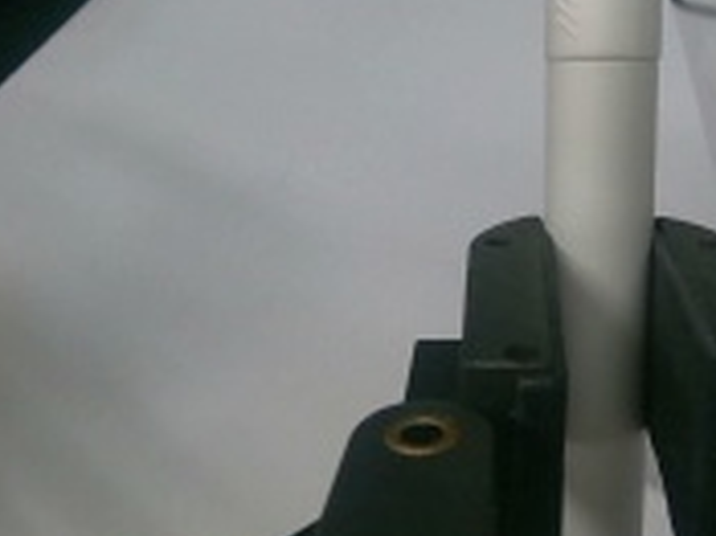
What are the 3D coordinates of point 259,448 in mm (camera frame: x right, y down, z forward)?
(-28, 55, 282)

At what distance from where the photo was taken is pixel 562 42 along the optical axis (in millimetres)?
82

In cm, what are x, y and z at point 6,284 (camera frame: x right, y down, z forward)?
(-13.6, 0.6, 37.6)

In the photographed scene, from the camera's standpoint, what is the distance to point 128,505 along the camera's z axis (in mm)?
294

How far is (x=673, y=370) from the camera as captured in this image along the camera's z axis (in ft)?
0.255

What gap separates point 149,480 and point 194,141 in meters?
0.141

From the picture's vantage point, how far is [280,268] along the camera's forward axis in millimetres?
317

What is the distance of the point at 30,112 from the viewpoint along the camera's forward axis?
0.433 m

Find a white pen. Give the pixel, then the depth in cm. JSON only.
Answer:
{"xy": [603, 96], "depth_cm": 8.1}

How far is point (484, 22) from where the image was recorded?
13.27 inches

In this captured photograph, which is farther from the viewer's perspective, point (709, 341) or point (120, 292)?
point (120, 292)

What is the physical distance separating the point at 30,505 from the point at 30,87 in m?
0.214

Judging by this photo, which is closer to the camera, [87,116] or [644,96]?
[644,96]

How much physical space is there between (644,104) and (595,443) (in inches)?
1.36

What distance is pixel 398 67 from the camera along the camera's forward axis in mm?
345

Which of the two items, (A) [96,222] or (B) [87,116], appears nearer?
(A) [96,222]

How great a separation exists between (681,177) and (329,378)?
0.414ft

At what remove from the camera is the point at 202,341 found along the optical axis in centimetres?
31.6
